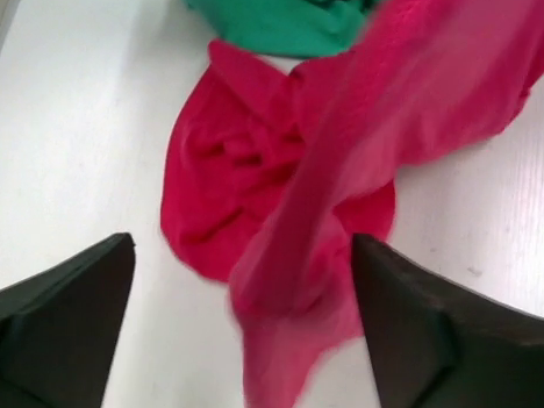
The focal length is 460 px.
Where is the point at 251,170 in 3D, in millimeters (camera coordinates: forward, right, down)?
(398, -18, -30)

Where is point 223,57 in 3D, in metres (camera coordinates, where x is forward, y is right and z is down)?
(0.419, -0.045, -0.137)

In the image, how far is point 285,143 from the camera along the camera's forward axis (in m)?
0.388

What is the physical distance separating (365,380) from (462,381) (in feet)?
1.029

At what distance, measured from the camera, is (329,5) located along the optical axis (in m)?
0.434

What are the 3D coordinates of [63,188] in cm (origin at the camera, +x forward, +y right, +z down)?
(44.4, -20.8, -1.5)

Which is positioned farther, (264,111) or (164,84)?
(164,84)

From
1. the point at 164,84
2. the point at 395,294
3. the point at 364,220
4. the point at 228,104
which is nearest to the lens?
the point at 395,294

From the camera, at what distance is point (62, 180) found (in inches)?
17.59

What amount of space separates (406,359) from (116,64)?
459 mm

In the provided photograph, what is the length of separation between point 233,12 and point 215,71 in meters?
0.070

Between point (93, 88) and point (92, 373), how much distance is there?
41.6 cm

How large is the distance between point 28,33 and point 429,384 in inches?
22.35

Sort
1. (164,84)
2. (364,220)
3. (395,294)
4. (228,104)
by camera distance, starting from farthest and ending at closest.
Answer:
(164,84), (228,104), (364,220), (395,294)

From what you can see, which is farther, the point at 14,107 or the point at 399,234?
the point at 14,107

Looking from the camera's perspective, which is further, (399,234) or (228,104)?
(228,104)

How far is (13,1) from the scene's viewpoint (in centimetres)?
52.0

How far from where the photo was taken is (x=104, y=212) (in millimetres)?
431

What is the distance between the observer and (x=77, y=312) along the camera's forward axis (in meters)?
0.105

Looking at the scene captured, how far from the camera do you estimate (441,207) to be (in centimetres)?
38.7

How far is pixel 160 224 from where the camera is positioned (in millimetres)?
406

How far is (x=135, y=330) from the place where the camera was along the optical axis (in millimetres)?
398

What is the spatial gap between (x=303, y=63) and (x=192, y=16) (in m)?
0.153
